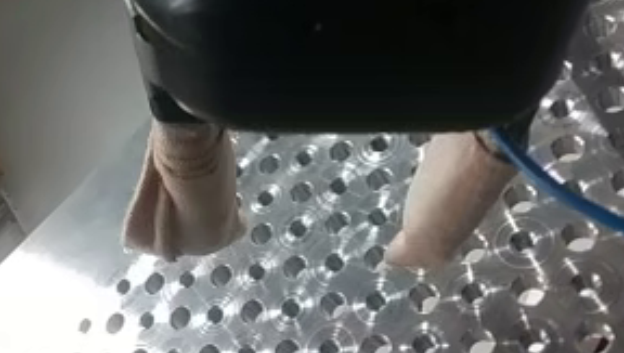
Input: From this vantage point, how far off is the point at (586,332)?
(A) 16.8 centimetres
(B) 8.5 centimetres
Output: A
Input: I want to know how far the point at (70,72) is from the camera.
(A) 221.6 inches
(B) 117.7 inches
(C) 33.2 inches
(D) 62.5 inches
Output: D
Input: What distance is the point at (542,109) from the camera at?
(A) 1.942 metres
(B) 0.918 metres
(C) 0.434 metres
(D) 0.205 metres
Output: D
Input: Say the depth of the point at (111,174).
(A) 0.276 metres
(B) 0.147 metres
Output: A
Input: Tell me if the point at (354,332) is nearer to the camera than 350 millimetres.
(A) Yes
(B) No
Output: A
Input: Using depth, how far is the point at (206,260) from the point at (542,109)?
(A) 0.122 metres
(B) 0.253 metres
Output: A
